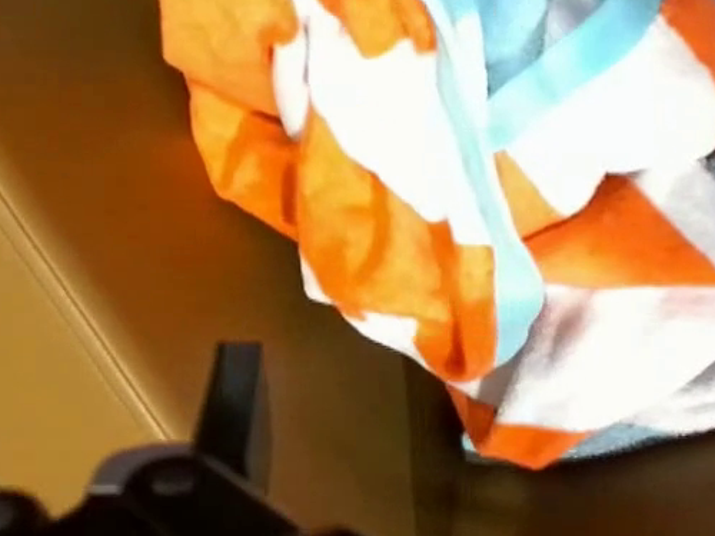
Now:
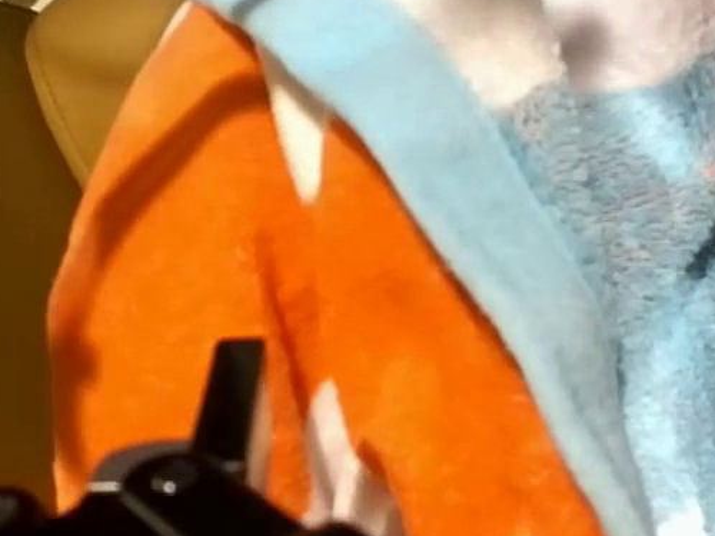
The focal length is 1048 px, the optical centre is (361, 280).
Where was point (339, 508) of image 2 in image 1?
[314, 33]
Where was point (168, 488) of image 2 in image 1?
on the gripper
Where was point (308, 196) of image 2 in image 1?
out of view
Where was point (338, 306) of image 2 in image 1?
out of view
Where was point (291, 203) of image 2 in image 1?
out of view
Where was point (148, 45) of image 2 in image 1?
out of view
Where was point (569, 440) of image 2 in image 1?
out of view
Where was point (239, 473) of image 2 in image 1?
on the gripper
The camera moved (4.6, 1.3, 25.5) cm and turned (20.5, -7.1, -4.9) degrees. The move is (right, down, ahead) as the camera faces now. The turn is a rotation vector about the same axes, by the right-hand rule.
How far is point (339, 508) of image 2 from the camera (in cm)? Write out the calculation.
Match in image 1: (314, 33)
Lens distortion: small
Corrected for the turn = (314, 33) rotated by (-20.5, 7.1, 4.9) degrees = (450, 416)
Disparity in x = 450 - 339 = 111 px
Pixels from centre = 450 - 361 = 89 px
Depth = (focal length * move right - pixels from centre * move ahead) / disparity = (1048 * 4.6 - 89 * 25.5) / 111 = (4820.8 - 2269.5) / 111 = 2551.3 / 111 = 23.0 cm
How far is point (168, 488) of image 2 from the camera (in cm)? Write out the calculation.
Match in image 1: it moves with the camera, so can't triangulate
Depth: about 11.3 cm
